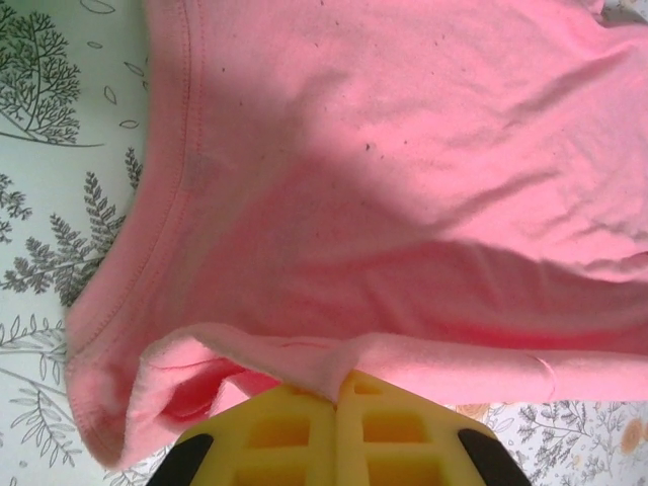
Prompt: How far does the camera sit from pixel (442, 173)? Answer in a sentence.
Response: The distance from the camera to pixel (442, 173) is 23.7cm.

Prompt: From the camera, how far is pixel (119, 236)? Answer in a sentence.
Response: The estimated depth of pixel (119, 236) from the camera is 16.2cm.

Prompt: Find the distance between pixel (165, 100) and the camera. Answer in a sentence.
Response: The depth of pixel (165, 100) is 16.3cm.

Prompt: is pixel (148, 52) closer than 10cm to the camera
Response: no

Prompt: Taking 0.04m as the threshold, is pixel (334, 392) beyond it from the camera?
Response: yes

